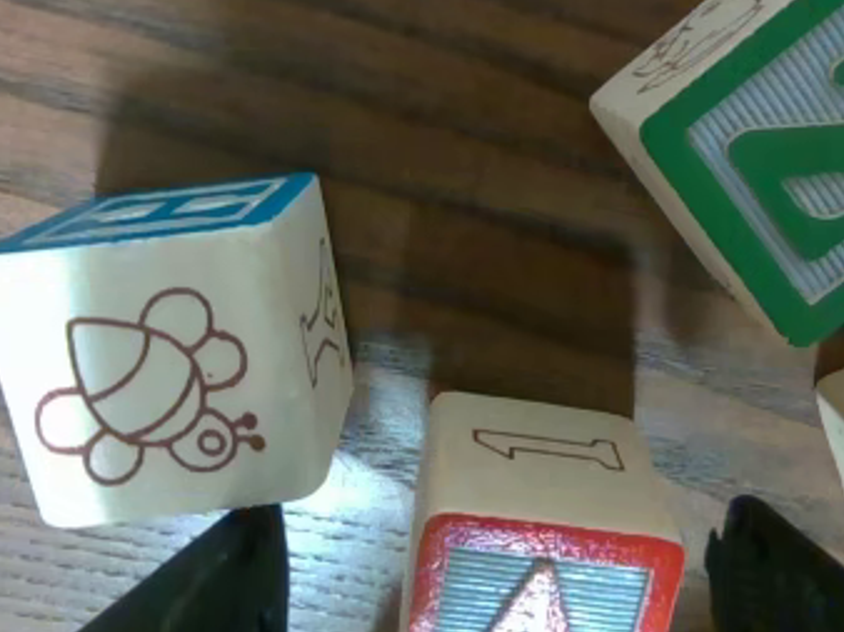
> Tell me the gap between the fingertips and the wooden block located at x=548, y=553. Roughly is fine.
It measures 1 centimetre.
